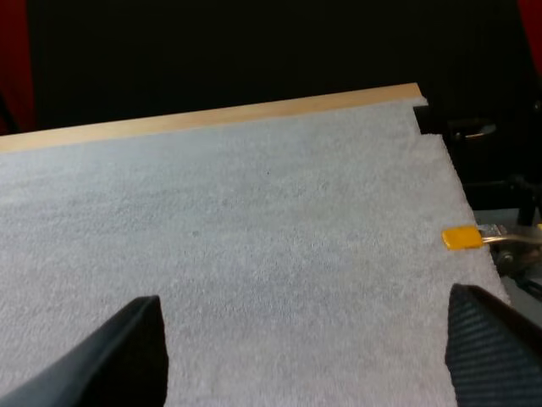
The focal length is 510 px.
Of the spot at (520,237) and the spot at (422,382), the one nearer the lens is the spot at (422,382).
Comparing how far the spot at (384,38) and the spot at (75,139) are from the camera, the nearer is the spot at (75,139).
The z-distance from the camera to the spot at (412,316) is 378 millimeters.
